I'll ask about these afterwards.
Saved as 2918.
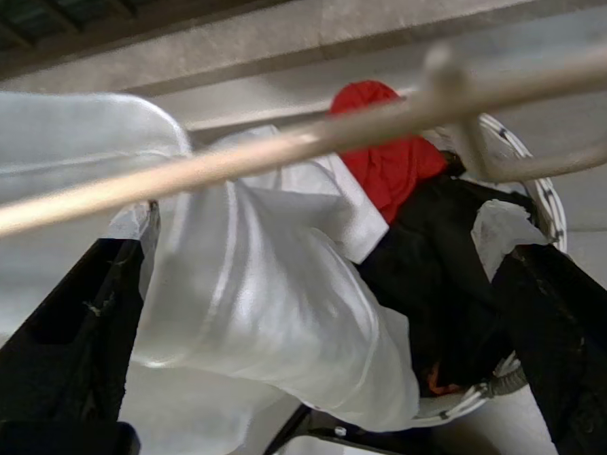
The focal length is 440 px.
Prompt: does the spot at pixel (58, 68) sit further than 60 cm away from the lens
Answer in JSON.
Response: {"answer": true}

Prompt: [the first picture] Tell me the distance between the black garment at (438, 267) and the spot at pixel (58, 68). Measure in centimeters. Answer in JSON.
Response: {"answer_cm": 86.0}

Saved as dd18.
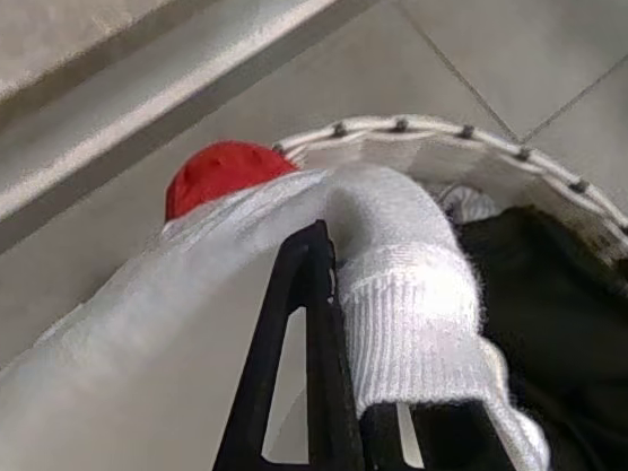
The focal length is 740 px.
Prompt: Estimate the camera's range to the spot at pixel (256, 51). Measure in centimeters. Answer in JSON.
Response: {"answer_cm": 76.8}

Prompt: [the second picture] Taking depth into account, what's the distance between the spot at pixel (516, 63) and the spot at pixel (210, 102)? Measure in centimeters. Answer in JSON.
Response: {"answer_cm": 37.7}

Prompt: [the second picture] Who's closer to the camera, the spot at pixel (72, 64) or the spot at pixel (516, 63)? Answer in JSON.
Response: {"answer": "spot at pixel (72, 64)"}

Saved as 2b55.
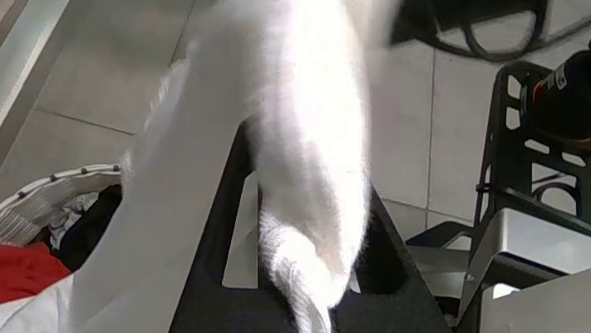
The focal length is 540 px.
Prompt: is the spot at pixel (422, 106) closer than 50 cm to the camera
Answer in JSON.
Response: {"answer": false}

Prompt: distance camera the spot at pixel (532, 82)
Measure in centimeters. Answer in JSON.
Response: {"answer_cm": 67.4}

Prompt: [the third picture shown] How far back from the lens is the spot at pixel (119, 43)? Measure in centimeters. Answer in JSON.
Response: {"answer_cm": 116.5}

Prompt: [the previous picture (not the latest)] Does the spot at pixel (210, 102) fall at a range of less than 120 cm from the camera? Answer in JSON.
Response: {"answer": true}

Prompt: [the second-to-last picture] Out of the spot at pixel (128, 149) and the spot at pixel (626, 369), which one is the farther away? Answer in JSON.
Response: {"answer": "spot at pixel (128, 149)"}

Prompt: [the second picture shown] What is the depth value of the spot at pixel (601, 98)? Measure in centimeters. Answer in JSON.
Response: {"answer_cm": 91.6}

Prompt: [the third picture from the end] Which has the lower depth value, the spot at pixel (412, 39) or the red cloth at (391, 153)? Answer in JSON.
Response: {"answer": "red cloth at (391, 153)"}

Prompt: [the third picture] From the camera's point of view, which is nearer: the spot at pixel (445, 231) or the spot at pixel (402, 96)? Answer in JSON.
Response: {"answer": "spot at pixel (445, 231)"}

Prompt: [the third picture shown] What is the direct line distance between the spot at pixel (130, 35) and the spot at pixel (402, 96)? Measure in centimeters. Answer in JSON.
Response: {"answer_cm": 63.3}

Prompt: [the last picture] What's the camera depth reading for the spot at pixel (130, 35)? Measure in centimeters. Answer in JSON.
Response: {"answer_cm": 118.4}

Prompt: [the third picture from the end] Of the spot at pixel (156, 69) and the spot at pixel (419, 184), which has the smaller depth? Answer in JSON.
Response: {"answer": "spot at pixel (419, 184)"}

